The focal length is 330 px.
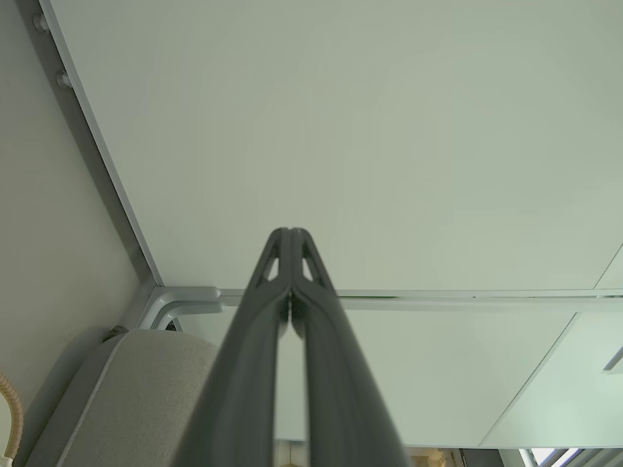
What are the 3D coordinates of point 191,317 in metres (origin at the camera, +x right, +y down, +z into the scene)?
(-0.361, 0.255, 0.992)

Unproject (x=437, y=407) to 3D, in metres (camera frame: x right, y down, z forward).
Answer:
(0.402, 0.558, 1.117)

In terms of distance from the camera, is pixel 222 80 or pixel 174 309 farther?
pixel 174 309

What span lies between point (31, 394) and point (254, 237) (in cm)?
51.4

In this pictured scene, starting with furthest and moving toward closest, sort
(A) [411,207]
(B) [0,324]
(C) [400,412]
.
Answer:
(C) [400,412] > (A) [411,207] > (B) [0,324]

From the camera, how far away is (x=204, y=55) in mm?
529

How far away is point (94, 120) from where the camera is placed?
0.589 metres

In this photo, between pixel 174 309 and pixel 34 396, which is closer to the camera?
pixel 34 396

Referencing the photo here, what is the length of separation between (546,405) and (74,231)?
4.536 ft

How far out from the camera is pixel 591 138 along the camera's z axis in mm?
583

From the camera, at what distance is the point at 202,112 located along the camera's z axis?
0.590 m

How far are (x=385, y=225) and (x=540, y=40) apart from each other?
1.319 feet

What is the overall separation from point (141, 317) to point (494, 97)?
0.927 metres

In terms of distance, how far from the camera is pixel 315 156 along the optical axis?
637mm

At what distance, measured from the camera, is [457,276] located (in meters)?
0.805

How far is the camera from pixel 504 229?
28.34 inches

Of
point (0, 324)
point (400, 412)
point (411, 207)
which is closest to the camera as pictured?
point (0, 324)

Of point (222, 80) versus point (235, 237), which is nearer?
point (222, 80)

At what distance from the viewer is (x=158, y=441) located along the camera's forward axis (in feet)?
1.692

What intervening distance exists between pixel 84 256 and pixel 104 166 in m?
0.200

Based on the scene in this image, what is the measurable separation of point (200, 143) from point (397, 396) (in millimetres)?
965

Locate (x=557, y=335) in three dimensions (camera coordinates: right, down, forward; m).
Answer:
(0.616, 0.256, 0.882)

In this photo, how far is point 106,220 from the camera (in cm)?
72.0
